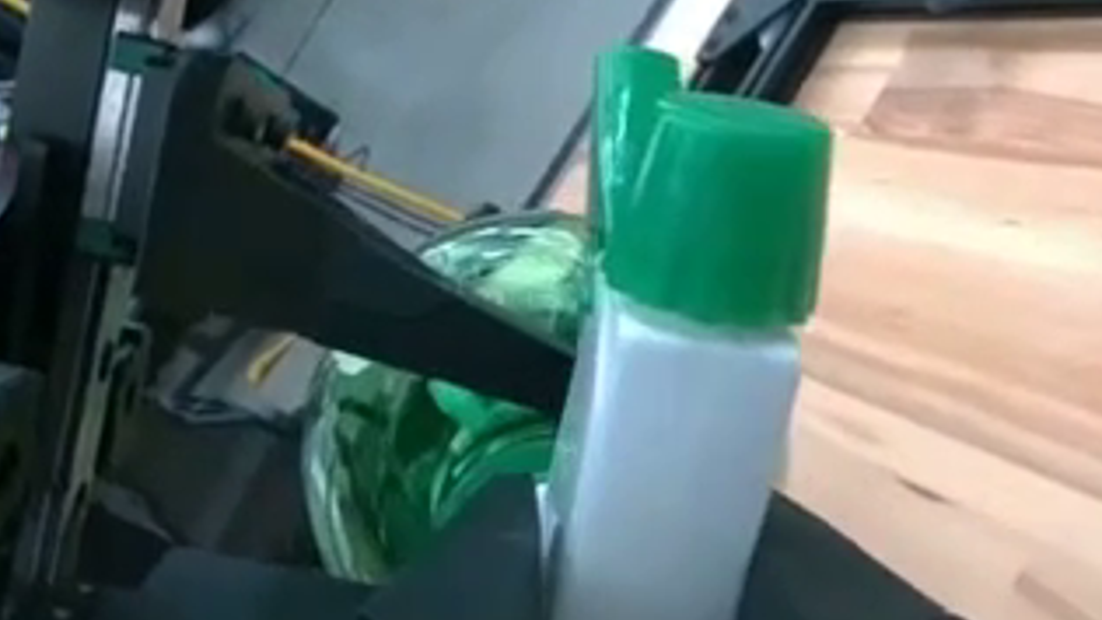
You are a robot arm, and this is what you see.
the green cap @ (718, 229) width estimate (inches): 0.6
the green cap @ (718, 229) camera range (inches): 3.2
